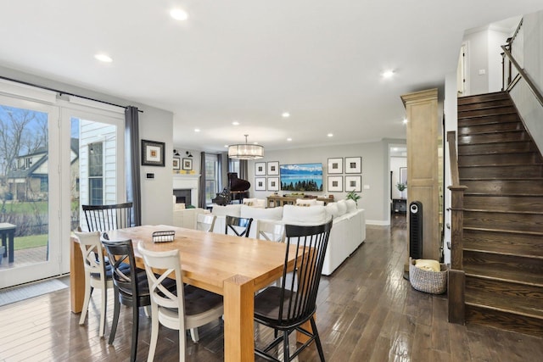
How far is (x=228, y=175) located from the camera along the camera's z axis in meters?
10.4

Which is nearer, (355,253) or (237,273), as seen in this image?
(237,273)

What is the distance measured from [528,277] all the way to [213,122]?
5.57 meters

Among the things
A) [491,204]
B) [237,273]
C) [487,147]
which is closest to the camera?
[237,273]

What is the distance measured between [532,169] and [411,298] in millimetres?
2362

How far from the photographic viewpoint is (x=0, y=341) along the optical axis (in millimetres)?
2166

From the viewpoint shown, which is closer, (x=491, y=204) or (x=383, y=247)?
(x=491, y=204)

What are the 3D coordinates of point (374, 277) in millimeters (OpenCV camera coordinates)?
(1428, 1340, 3613)

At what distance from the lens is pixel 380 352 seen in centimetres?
202

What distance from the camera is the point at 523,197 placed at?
3.10 m

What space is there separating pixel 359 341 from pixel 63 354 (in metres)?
2.32

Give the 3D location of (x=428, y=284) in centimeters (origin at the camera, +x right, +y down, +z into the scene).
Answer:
(185, 122, 308)

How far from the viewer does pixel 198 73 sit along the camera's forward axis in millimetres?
3287

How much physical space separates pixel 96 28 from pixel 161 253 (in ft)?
7.06

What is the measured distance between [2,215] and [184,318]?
318 centimetres

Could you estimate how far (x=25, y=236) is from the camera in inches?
132

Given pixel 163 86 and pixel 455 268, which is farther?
pixel 163 86

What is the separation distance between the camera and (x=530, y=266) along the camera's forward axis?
2.63 meters

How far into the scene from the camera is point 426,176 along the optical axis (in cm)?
355

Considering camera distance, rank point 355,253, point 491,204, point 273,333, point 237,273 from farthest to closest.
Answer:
point 355,253, point 491,204, point 273,333, point 237,273

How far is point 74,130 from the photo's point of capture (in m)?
3.79

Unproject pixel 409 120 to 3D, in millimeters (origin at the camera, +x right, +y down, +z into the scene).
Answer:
(1954, -854, 3697)

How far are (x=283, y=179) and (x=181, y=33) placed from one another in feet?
25.4
